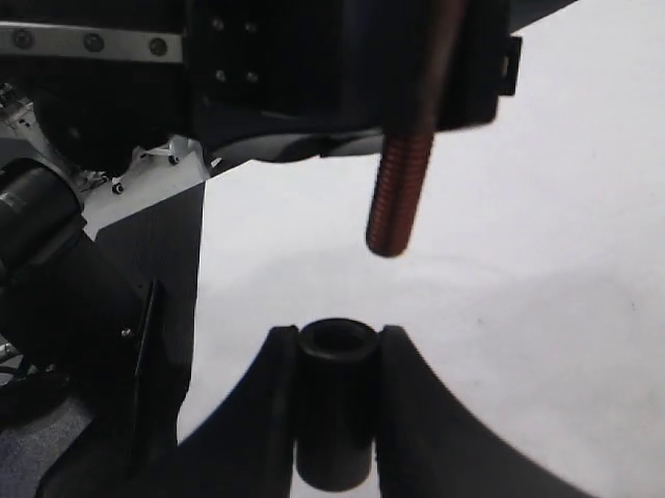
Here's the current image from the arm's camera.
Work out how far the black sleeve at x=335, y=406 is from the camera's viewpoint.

Roughly 100 mm

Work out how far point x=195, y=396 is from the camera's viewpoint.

Roughly 350 mm

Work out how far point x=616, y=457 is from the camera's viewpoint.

Roughly 224 mm

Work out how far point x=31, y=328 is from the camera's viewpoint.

Roughly 390 mm

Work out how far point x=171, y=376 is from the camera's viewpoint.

Roughly 377 mm

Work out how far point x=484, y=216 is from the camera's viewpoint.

Roughly 383 mm

